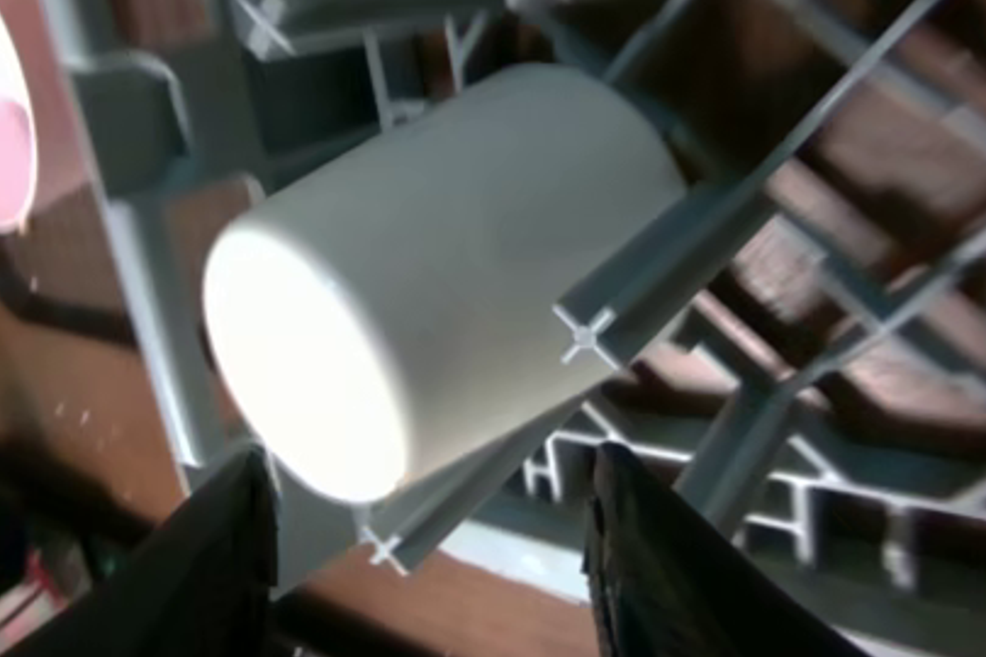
length of the white cup at (x=393, y=273):
0.10 m
distance camera to the white cup at (x=393, y=273):
0.13 m
the white cup at (x=393, y=273) - width:
0.06 m
